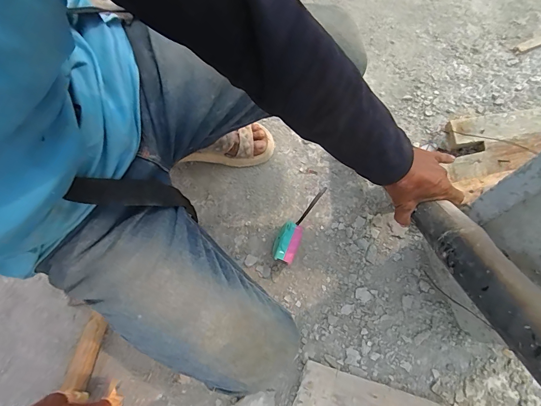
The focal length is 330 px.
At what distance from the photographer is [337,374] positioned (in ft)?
1.88

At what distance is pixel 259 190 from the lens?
74.3 centimetres

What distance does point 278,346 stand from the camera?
0.41 meters

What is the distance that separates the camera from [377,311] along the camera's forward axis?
2.008 ft

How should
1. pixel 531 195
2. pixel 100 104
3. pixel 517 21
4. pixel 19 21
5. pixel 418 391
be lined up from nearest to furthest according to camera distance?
pixel 19 21, pixel 531 195, pixel 100 104, pixel 418 391, pixel 517 21

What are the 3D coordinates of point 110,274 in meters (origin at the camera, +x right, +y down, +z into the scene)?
(-0.186, 0.084, 0.413)

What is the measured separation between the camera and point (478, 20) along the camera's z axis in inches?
33.23

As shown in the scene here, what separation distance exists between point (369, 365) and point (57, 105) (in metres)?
0.60

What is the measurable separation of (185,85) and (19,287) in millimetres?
576

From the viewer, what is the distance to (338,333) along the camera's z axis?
612 mm

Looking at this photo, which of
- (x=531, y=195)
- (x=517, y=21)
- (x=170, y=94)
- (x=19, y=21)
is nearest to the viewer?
(x=19, y=21)

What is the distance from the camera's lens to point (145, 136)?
17.59 inches

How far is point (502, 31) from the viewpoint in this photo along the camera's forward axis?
819mm

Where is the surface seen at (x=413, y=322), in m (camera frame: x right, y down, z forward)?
(0.272, 0.227, 0.602)

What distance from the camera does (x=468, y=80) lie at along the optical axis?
0.78 metres

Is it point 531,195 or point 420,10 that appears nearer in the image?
point 531,195

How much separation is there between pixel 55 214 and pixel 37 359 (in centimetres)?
43.2

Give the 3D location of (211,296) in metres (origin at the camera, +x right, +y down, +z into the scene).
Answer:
(-0.071, 0.114, 0.415)

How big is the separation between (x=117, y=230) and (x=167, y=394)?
1.183 feet

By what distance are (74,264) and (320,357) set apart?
0.42 meters

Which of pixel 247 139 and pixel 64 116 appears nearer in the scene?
pixel 64 116

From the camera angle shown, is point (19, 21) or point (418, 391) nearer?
point (19, 21)

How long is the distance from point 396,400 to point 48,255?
1.857 feet
